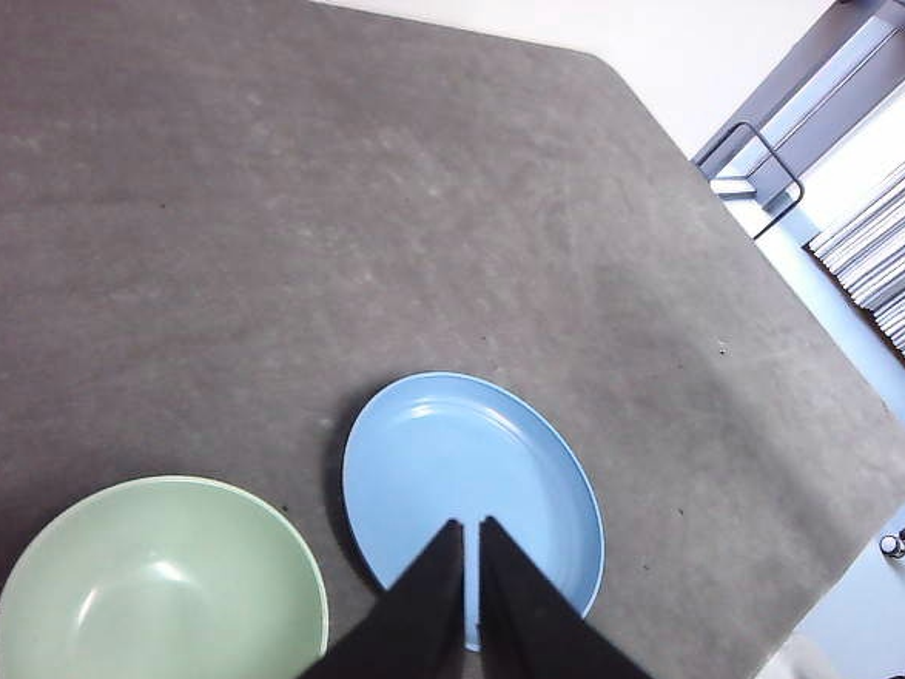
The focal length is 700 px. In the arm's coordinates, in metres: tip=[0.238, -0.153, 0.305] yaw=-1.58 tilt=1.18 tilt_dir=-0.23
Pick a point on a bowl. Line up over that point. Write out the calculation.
Bowl: at (161, 607)
Where the gripper would land: below the picture
Gap right in the picture ~ -0.037 m
Gap up in the picture ~ 0.100 m
Picture right, in the arm's axes = (cos(yaw), sin(yaw)) = (cos(-1.58), sin(-1.58)) = (-0.009, -1.000)
Picture up, in the arm's axes = (-sin(yaw), cos(yaw)) = (1.000, -0.009)
Move = gap right * picture right + gap up * picture up = -0.037 * (-0.009, -1.000) + 0.100 * (1.000, -0.009) = (0.100, 0.036) m
Goal = tip + move = (0.238, -0.153) + (0.100, 0.036) = (0.338, -0.117) m
Distance to move = sqrt(0.100**2 + 0.036**2) = 0.106 m
Already lined up (within 0.02 m)? 0.106 >= 0.02, so no
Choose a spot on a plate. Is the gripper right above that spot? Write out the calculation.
Plate: at (472, 471)
Where the gripper would land: below the picture
Gap right in the picture ~ 0.138 m
Gap up in the picture ~ 0.234 m
Picture right, in the arm's axes = (cos(yaw), sin(yaw)) = (cos(-1.58), sin(-1.58)) = (-0.009, -1.000)
Picture up, in the arm's axes = (-sin(yaw), cos(yaw)) = (1.000, -0.009)
Move = gap right * picture right + gap up * picture up = 0.138 * (-0.009, -1.000) + 0.234 * (1.000, -0.009) = (0.233, -0.140) m
Goal = tip + move = (0.238, -0.153) + (0.233, -0.140) = (0.471, -0.293) m
Distance to move = sqrt(0.233**2 + (-0.140)**2) = 0.272 m
Lined up (within 0.02 m)? 0.272 >= 0.02, so no
